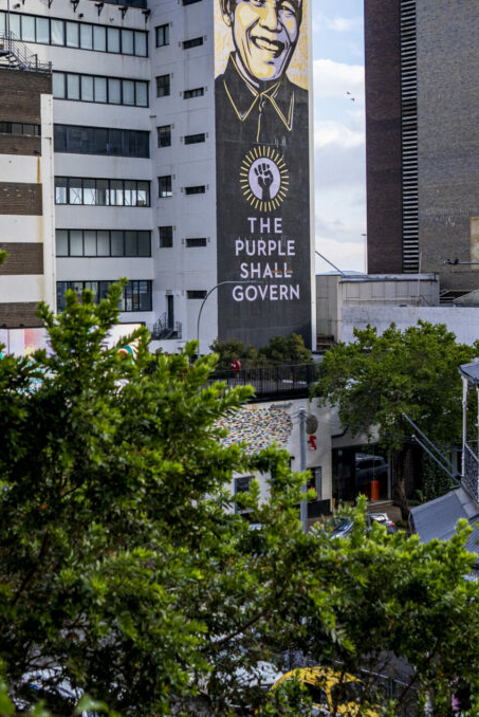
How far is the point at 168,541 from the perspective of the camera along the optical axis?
38.2 ft

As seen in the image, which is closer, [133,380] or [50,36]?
[133,380]

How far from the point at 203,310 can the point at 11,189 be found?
15.8 meters

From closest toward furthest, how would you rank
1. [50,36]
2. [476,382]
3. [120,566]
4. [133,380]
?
[120,566]
[133,380]
[476,382]
[50,36]

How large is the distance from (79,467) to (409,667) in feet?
48.9

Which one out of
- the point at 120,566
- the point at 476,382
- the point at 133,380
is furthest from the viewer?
the point at 476,382

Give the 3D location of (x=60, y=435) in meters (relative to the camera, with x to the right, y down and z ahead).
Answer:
(-1.81, 0.78, 10.54)

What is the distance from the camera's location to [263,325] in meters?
65.5

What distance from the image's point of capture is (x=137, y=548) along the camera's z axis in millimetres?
10555

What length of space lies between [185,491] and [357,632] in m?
2.64

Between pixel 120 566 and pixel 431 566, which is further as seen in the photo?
pixel 431 566

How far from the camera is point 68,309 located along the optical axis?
37.6 ft

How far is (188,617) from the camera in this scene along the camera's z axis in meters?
11.4

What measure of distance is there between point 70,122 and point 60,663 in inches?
2205

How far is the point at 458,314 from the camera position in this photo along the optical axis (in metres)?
55.5

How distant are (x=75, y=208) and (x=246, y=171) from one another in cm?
1093

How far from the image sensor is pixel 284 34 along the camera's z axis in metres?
65.0

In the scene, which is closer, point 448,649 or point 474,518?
point 448,649

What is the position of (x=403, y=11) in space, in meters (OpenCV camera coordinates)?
(12.60, -26.69, 78.05)

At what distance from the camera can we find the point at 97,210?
64.5 meters

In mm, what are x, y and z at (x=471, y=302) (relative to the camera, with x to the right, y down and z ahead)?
(14271, -3423, 63371)

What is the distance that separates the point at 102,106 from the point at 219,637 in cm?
5613

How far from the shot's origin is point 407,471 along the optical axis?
44.6 metres
